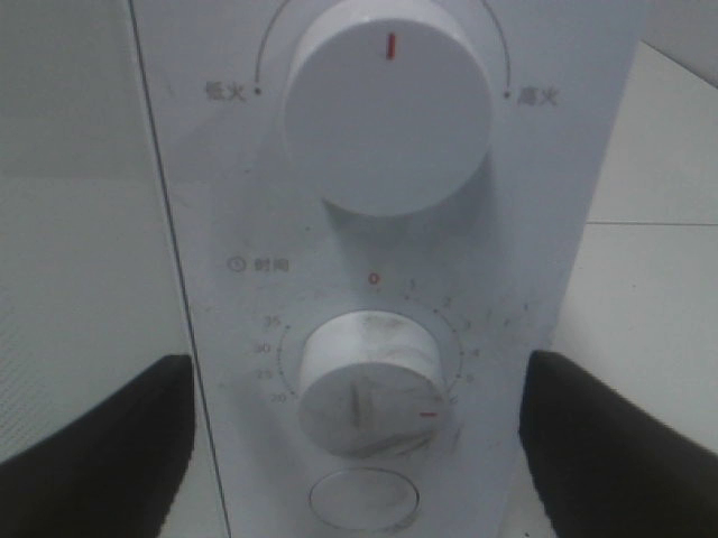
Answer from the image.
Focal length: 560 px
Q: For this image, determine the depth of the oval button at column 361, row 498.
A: Roughly 19.0 cm.
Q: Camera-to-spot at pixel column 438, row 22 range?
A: Roughly 9.5 cm.
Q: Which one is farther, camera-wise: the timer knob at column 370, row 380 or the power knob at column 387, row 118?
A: The timer knob.
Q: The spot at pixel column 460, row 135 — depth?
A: Roughly 10.4 cm.
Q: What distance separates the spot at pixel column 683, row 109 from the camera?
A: Roughly 67.7 cm.
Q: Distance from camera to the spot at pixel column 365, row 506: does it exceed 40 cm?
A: No.
